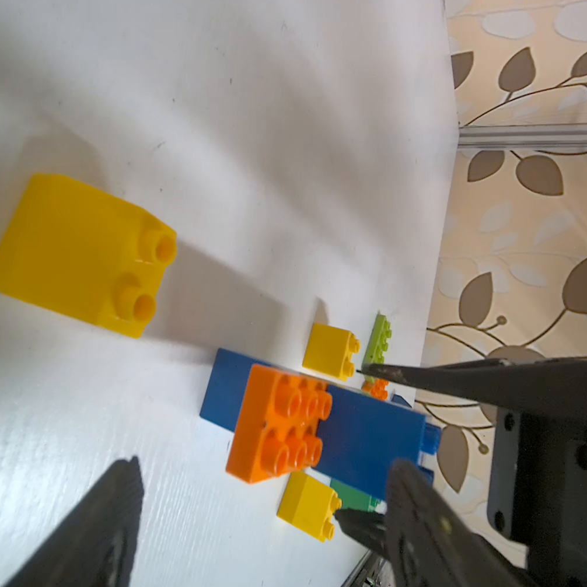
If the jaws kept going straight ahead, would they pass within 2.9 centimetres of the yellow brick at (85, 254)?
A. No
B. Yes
A
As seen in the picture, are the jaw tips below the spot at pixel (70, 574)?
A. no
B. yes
A
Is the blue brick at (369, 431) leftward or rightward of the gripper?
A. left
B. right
B
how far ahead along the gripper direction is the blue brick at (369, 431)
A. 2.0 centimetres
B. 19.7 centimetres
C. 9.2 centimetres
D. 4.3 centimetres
D
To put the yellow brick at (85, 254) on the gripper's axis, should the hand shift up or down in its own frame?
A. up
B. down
A
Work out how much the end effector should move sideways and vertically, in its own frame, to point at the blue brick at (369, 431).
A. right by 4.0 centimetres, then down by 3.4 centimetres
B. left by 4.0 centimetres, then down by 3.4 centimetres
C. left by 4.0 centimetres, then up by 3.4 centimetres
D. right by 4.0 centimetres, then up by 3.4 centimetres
A
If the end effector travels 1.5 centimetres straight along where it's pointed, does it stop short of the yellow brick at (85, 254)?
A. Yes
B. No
A
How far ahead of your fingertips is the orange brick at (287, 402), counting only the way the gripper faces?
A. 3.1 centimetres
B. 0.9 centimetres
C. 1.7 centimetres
A
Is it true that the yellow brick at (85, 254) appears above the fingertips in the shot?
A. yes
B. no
A
